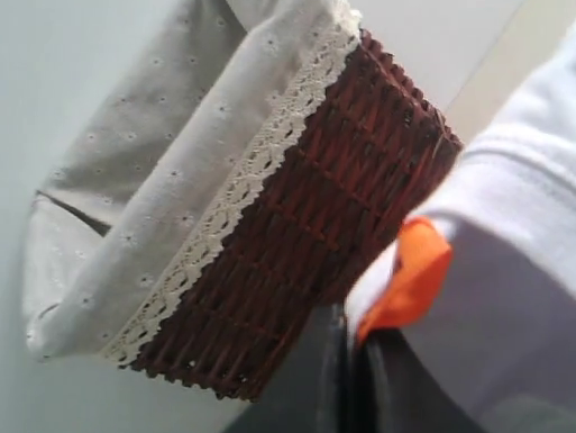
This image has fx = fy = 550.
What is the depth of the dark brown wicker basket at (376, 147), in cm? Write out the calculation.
Real span: about 27.3 cm
Opposite edges: (206, 387), (415, 88)
Span in the image = sqrt((415 - 206)^2 + (387 - 88)^2) = 365 px
Depth = focal length * real span / span in the image = 550 * 27.3 / 365 = 41.1 cm
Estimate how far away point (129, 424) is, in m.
0.672
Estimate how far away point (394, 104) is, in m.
0.381
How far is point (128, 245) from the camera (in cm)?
32.5
